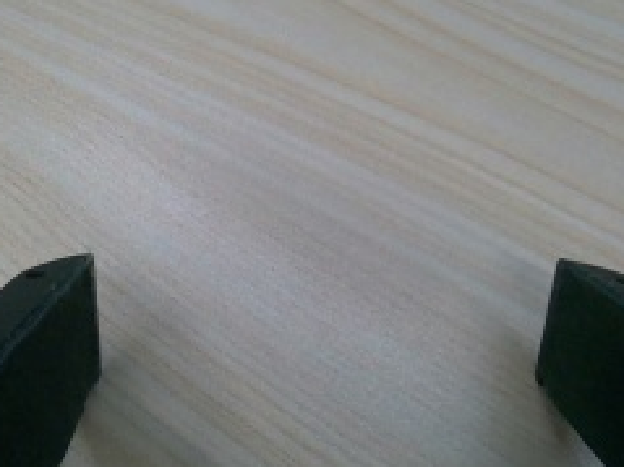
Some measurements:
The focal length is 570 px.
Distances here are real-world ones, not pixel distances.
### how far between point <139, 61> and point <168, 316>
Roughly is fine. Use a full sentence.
The segment joining point <139, 61> and point <168, 316> has a length of 7 cm.

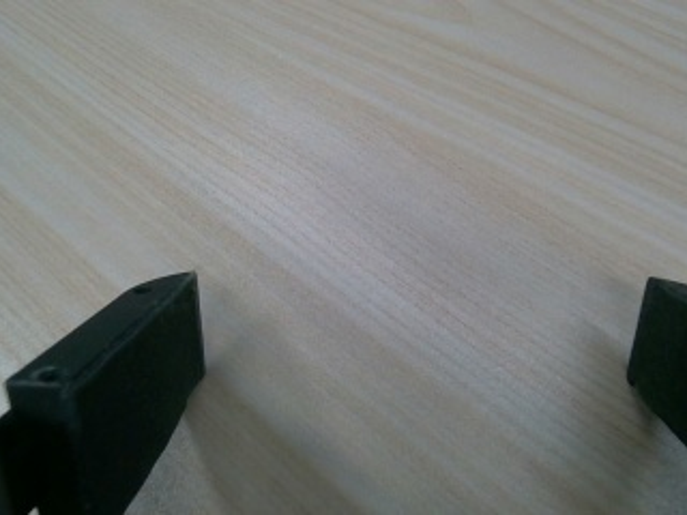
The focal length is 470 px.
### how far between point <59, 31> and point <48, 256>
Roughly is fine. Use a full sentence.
The segment joining point <59, 31> and point <48, 256> has a length of 9 cm.

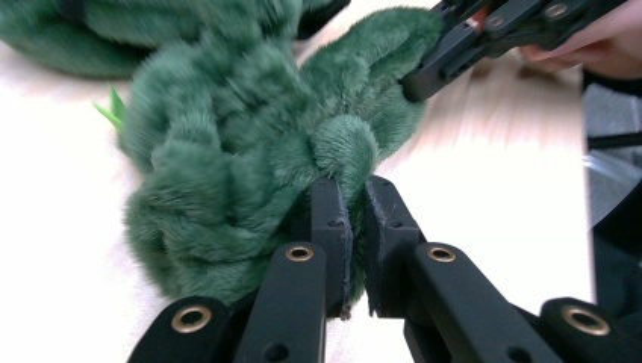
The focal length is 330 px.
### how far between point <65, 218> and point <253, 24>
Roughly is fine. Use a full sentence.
The segment joining point <65, 218> and point <253, 24> has a length of 11 cm.

